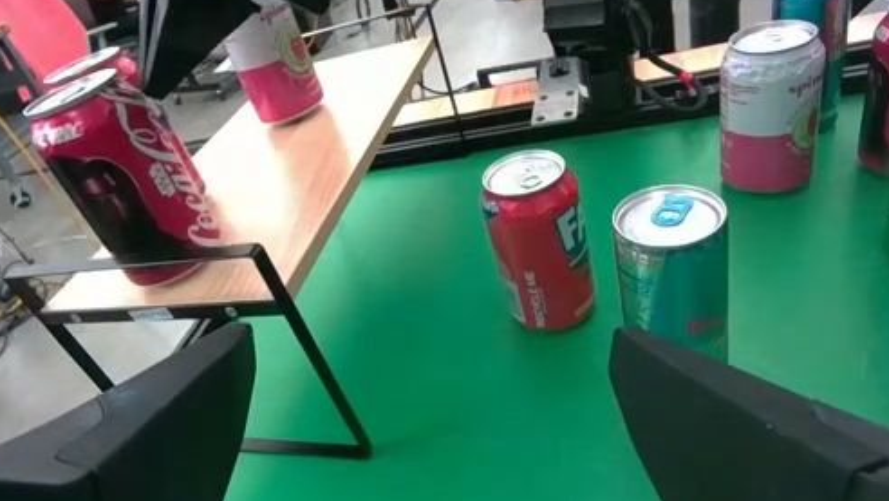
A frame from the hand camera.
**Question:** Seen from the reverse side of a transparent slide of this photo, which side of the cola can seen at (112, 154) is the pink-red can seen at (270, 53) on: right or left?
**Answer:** left

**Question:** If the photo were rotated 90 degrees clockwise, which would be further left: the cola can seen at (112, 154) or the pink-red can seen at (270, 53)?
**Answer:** the cola can

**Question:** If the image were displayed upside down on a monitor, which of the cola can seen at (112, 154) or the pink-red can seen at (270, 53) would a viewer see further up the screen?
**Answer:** the cola can

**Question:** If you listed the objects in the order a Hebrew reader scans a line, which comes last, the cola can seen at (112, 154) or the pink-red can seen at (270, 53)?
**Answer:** the cola can

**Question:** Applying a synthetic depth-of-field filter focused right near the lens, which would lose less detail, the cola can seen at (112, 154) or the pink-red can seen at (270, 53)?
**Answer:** the cola can

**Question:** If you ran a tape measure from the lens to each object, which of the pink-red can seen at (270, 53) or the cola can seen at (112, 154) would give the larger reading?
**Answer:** the pink-red can

